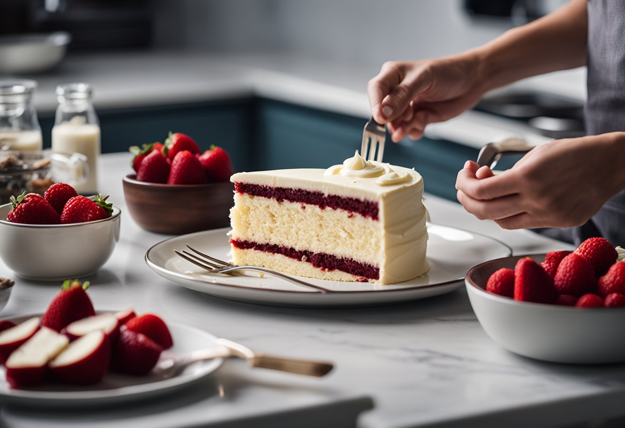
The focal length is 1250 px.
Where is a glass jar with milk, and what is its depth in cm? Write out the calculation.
Location: (78, 129)
Edge pixels: (69, 83), (89, 194)
Apparent size = √((89 − 69)² + (194 − 83)²) = 113 px
True size ≈ 11.0 cm
Distance = focal length × true size / apparent size = 1250 × 11.0 / 113 = 121.7 cm
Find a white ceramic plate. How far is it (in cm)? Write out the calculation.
Location: (343, 294)
Edge pixels: (155, 271), (511, 254)
Apparent size = √((511 − 155)² + (271 − 254)²) = 356 px
True size ≈ 25.4 cm
Distance = focal length × true size / apparent size = 1250 × 25.4 / 356 = 89.2 cm
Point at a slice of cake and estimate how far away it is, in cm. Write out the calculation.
Location: (333, 223)
Edge pixels: (230, 217), (425, 226)
Apparent size = √((425 − 230)² + (226 − 217)²) = 195 px
True size ≈ 14.7 cm
Distance = focal length × true size / apparent size = 1250 × 14.7 / 195 = 94.2 cm
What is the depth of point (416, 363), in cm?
76.7
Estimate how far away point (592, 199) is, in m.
0.824
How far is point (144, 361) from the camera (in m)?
0.729
